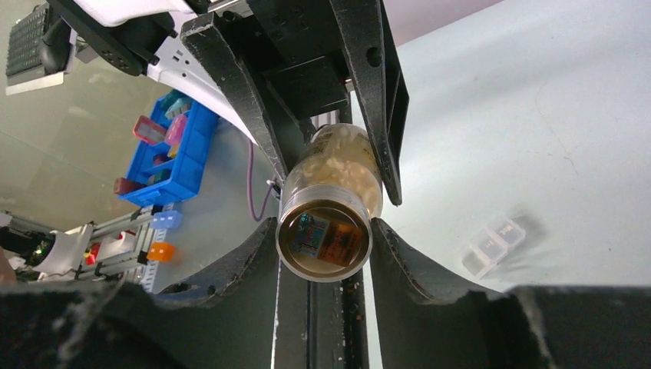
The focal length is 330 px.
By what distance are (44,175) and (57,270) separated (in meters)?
1.084

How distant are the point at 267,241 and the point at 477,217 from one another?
41.3 cm

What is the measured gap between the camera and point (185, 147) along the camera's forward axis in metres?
0.795

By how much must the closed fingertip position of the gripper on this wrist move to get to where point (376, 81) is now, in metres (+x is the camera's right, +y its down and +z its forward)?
(0.025, -0.069, 0.016)

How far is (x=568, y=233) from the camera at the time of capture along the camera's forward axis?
0.399m

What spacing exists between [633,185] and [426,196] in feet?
0.807

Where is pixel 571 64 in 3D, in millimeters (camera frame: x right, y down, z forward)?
(372, -186, 500)

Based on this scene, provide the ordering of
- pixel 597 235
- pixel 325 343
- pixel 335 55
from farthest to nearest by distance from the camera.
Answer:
pixel 325 343 > pixel 597 235 > pixel 335 55

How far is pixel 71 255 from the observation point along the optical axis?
2.897 feet

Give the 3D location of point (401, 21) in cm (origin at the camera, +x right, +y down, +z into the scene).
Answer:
(15.8, -35.2, 70.3)

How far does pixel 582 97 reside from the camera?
18.42 inches

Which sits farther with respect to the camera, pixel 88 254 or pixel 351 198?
pixel 88 254

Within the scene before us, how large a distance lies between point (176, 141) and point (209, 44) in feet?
2.492

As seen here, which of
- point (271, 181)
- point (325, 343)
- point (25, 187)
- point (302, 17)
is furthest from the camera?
point (25, 187)

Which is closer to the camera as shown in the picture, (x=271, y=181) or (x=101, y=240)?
(x=271, y=181)

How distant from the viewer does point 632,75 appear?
44.8 cm

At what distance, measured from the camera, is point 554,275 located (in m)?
0.386

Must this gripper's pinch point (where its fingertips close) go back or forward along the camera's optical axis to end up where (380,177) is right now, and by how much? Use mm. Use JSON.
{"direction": "forward", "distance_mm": 31}

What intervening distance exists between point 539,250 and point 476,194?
11.0 centimetres

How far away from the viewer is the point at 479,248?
439 mm

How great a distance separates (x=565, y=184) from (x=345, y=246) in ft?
1.395

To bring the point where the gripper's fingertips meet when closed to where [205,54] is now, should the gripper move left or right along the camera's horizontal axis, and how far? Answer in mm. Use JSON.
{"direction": "left", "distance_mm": 62}

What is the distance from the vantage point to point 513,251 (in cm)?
42.1

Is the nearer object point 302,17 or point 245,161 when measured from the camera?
point 302,17

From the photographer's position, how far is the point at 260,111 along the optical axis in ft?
0.605

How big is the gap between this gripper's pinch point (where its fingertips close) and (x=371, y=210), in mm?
22

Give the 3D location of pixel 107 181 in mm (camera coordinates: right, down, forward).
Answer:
(-1207, -22, 1788)
